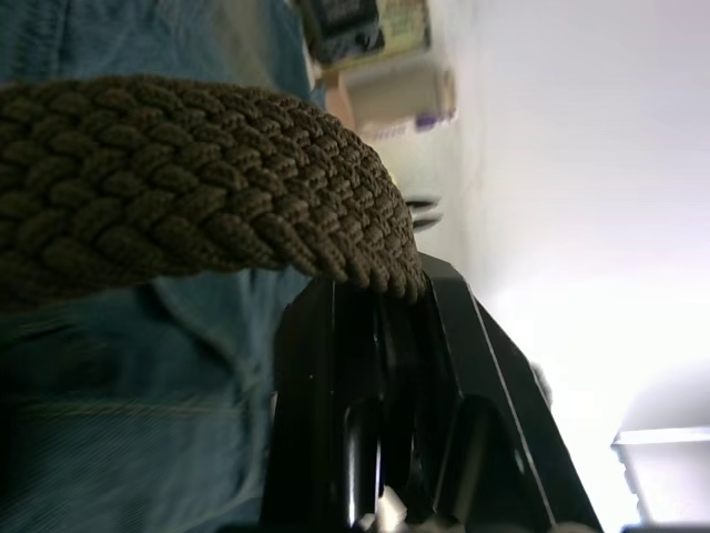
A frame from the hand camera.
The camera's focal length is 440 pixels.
Estimate the camera's range to the spot at 304,53.
About 45.8 cm

What depth would a depth sensor at the camera report for the spot at 102,500?
About 13.3 cm

How far off is the spot at 304,53 from the spot at 139,19?
About 27.9 cm

Report the depth value at the spot at 246,445.
About 21.5 cm

